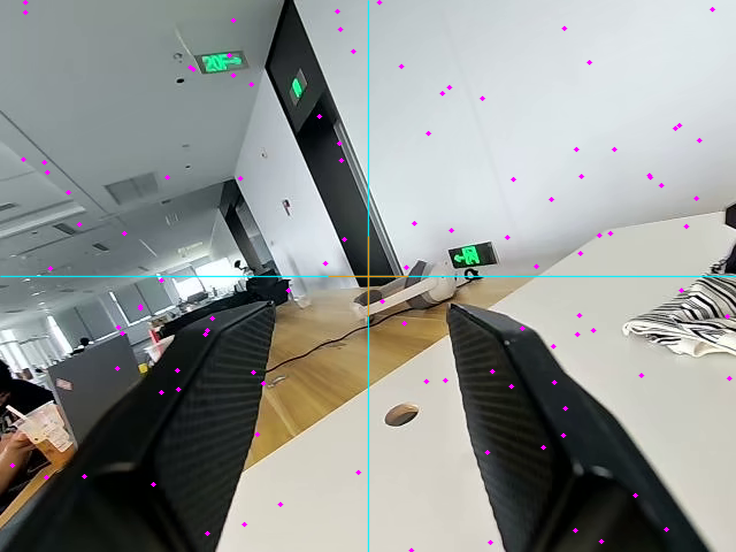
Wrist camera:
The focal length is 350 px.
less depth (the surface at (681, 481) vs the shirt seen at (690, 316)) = the surface at (681, 481)
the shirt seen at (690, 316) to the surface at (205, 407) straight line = 0.52m
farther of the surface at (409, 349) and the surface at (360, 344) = the surface at (360, 344)
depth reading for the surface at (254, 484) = 0.44m
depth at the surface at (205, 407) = 0.06m
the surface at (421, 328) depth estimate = 0.75m
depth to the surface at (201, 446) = 0.06m
